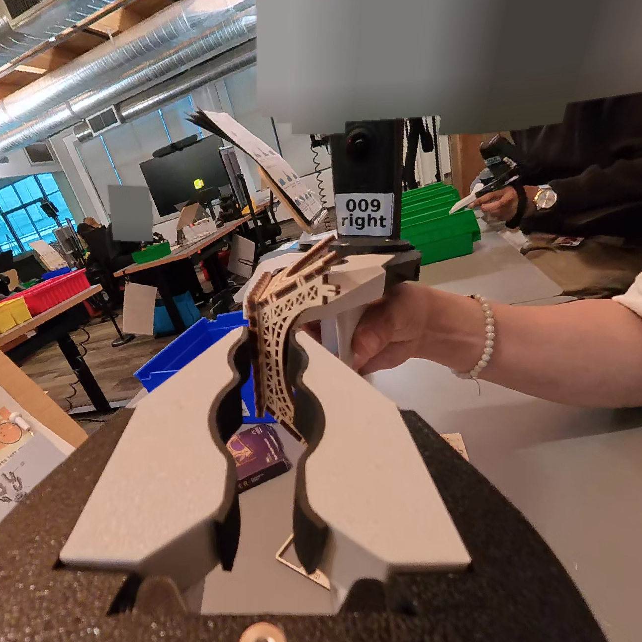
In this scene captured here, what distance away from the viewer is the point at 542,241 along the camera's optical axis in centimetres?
111.5

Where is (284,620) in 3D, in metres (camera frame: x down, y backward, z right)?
(0.040, -0.048, -0.005)

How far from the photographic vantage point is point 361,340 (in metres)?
0.23

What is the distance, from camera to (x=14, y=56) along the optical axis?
3.54 metres

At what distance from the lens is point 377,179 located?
0.28 m

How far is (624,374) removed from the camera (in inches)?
14.13

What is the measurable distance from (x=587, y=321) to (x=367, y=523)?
0.36m

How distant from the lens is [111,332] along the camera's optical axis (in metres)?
4.24

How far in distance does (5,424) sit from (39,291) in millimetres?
1816

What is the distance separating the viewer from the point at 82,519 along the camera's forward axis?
61 mm

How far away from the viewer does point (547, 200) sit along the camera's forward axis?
41.00 inches

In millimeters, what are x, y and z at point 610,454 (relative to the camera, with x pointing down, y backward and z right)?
(119, -372, 245)

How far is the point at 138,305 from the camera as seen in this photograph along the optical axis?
10.985 ft

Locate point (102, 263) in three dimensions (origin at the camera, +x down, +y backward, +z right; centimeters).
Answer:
(-52.1, -354.9, -204.1)
